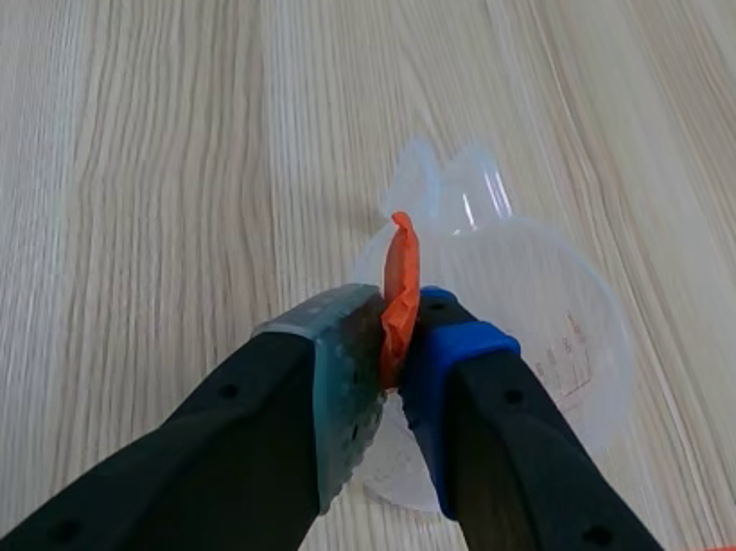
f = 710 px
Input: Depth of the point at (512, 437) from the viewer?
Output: 79 mm
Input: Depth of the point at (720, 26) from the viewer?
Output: 505 mm
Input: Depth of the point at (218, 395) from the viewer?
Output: 91 mm
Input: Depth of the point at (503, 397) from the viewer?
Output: 89 mm
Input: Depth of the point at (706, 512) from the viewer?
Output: 293 mm
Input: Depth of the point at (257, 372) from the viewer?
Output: 95 mm
